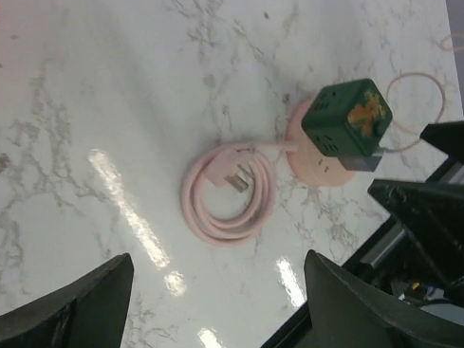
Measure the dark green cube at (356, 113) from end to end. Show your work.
Actual size ≈ 7.5 cm
Opposite edges: (314, 143), (382, 97)
Apparent size = √((382 − 314)² + (143 − 97)²) = 82 px
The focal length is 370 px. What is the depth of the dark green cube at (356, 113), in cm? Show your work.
Distance from the camera = focal length × actual size ÷ apparent size = 370 × 7.5 ÷ 82 = 33.8 cm
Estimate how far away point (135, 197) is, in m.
0.320
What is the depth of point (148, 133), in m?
0.319
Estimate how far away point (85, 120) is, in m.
0.289
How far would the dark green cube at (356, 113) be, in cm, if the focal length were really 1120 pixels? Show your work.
Distance from the camera = focal length × actual size ÷ apparent size = 1120 × 7.5 ÷ 82 = 102.4 cm
